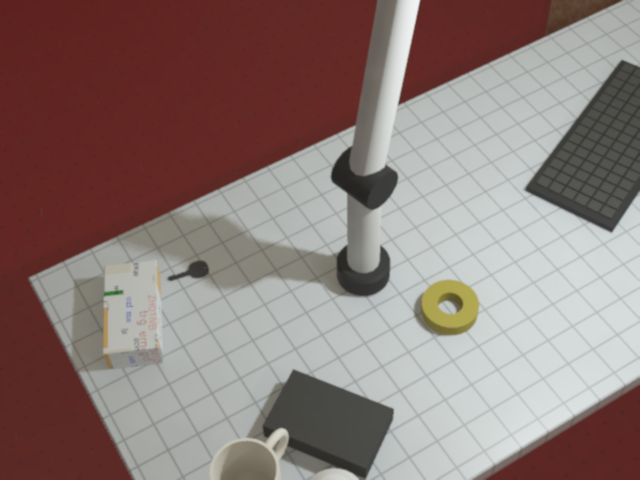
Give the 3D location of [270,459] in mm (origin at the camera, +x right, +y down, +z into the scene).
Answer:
(-54, 240, 1105)

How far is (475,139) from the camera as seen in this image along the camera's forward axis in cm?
145.6

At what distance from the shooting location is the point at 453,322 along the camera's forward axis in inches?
49.21

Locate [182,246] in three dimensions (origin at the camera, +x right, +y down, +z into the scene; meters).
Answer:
(-0.185, 0.009, 1.355)

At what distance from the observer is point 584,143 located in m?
1.423

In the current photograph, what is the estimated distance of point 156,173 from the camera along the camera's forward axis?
96.41 inches

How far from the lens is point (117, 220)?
2.365 meters

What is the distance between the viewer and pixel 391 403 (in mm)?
1207

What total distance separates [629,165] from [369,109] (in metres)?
0.499

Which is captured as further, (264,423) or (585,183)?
(585,183)

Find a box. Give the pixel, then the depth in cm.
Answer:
[132,315], 124.7 cm

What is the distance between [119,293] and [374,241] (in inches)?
12.85

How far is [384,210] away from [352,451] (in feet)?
1.225

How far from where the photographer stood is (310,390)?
1188 millimetres

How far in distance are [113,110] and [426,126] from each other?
4.299 feet

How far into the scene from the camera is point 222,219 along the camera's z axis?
138.1 cm

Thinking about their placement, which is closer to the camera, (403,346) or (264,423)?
(264,423)

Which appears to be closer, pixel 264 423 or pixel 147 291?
pixel 264 423
